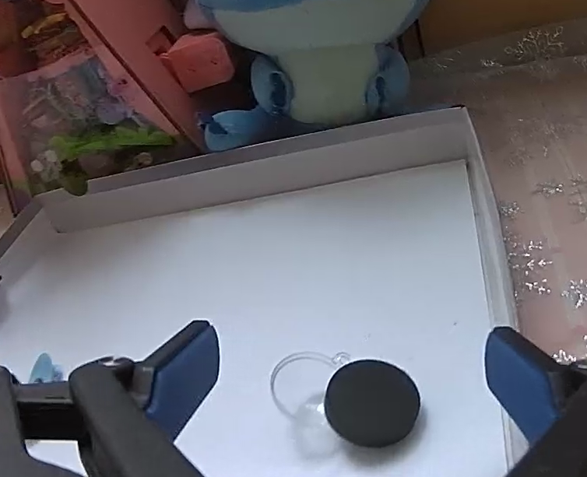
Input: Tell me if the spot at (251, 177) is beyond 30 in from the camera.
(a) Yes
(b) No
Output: (b) No
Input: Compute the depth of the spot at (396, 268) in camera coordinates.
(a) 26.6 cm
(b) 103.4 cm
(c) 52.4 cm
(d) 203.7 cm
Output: (a) 26.6 cm
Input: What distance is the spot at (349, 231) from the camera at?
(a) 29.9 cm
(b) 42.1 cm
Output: (a) 29.9 cm
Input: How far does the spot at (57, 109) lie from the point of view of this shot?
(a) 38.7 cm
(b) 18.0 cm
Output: (a) 38.7 cm
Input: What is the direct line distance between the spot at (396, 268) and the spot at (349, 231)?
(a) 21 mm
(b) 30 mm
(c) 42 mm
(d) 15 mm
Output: (c) 42 mm
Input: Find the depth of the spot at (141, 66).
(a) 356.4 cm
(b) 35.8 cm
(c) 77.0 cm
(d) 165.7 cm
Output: (b) 35.8 cm
